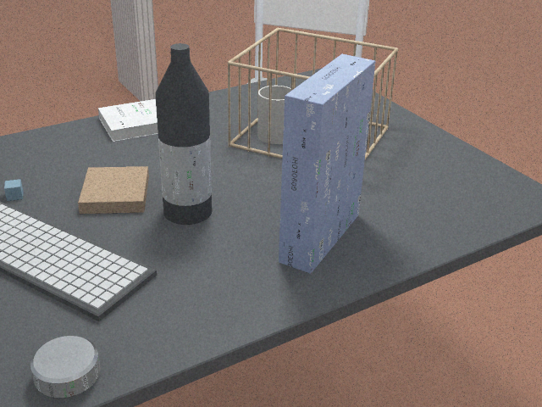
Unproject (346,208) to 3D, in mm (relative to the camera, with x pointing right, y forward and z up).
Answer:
(130, 1179, -8)

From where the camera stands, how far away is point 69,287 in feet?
3.405

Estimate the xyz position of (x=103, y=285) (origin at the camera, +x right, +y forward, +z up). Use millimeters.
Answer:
(-254, 1043, -124)

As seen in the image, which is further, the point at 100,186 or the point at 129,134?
the point at 129,134

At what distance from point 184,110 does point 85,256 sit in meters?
0.283

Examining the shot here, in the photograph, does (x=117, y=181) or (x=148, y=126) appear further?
(x=148, y=126)

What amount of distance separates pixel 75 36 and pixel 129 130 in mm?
3203

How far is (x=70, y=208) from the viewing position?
1253mm

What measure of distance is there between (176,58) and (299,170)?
27.0cm

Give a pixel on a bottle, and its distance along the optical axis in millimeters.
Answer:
(184,141), 1128 millimeters

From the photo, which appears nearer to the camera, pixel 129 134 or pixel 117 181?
pixel 117 181

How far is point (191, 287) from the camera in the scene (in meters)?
1.071

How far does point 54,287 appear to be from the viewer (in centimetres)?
103.8

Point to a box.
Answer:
(114, 190)

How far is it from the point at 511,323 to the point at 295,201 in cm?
141.3

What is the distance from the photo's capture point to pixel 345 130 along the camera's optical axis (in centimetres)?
106.3

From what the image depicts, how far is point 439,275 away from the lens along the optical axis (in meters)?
1.148

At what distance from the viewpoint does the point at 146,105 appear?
5.164ft

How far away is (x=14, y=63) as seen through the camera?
13.102 feet
